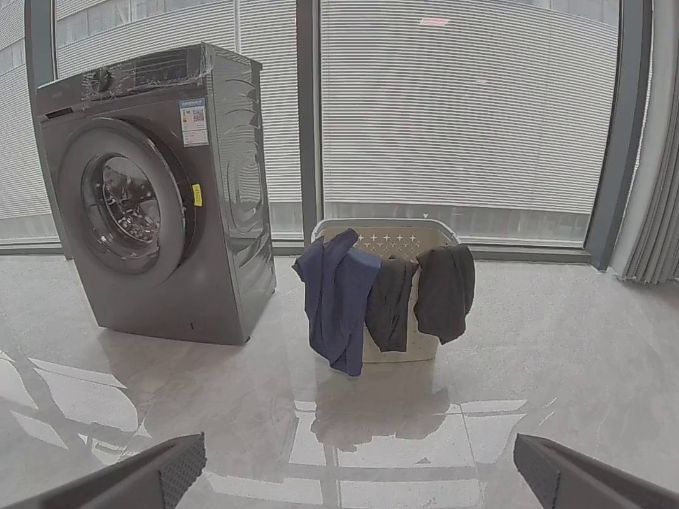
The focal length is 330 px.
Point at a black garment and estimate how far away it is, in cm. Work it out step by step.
Position in the image: (446, 284)
Endpoints: (443, 343), (447, 246)
Size in the image = sqrt((447 - 443)^2 + (343 - 246)^2) = 97 px
Physical size: about 23.2 cm
Depth = focal length * physical size / size in the image = 330 * 23.2 / 97 = 78.9 cm
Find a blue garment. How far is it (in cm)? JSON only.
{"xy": [339, 274], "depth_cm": 73.6}
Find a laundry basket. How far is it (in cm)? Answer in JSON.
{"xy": [381, 237], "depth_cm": 100.1}
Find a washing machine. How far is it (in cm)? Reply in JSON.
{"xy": [153, 148], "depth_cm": 65.4}
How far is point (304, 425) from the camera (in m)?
0.730
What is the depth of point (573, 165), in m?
1.410
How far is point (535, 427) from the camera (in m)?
0.698
